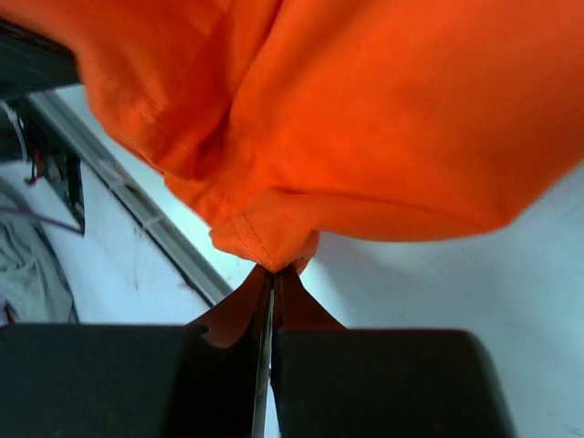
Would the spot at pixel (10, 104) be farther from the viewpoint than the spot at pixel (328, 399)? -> Yes.
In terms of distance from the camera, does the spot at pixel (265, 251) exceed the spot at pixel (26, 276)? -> No.
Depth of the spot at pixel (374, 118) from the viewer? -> 0.136 meters.
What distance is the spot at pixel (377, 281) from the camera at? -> 0.165 meters.
